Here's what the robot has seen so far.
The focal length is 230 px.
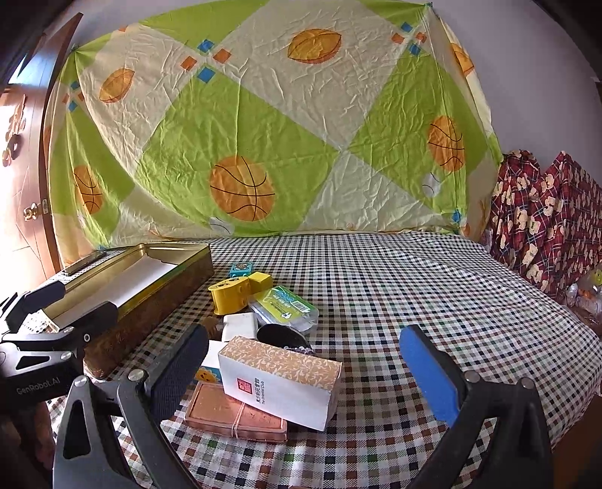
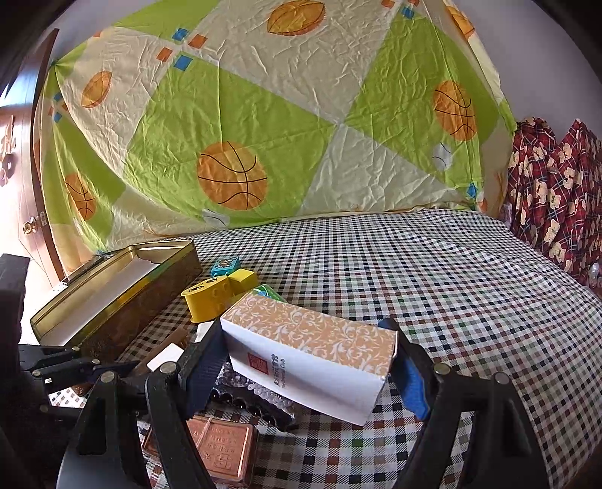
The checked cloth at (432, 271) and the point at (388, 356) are 238mm apart.
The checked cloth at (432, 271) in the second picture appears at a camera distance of 272mm.
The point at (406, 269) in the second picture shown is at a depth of 286mm.
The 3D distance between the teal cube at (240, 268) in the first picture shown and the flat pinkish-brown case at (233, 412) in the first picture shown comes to 228mm.
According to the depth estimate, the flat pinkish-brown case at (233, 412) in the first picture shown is 131mm from the camera.
